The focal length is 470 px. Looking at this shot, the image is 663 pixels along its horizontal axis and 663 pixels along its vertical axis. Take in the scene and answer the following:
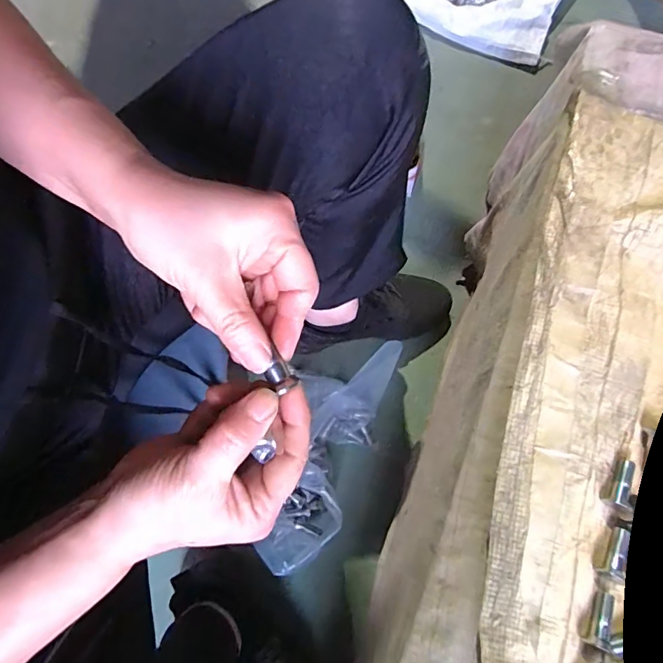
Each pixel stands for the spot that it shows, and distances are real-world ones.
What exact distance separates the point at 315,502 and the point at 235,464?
0.417 m

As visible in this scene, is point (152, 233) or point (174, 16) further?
point (174, 16)

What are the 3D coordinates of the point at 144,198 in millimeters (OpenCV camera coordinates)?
(-83, -59, 209)

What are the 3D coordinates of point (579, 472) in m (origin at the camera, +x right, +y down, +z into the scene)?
(0.177, 0.100, 0.334)

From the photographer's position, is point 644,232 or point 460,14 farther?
point 460,14

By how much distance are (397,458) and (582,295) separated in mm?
365

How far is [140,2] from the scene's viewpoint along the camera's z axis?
0.881 metres

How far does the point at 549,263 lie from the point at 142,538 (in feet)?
1.112

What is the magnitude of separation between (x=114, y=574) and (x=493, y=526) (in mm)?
237

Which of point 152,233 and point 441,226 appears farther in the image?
point 441,226

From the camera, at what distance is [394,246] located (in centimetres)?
50.4

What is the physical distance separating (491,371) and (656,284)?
146 mm

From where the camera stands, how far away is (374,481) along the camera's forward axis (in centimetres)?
64.9

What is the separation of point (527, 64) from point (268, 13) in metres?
0.671

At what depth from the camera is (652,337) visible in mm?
362

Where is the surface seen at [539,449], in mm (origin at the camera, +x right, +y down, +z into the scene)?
(149, 84, 335)

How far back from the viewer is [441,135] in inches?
32.42

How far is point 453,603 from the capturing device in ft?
1.092

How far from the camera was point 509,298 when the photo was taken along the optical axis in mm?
412

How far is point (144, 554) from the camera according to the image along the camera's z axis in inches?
9.11

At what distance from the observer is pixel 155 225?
8.25 inches

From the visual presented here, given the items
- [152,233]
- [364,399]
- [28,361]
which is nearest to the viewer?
[152,233]

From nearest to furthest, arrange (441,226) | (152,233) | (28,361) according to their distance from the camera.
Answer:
(152,233) → (28,361) → (441,226)
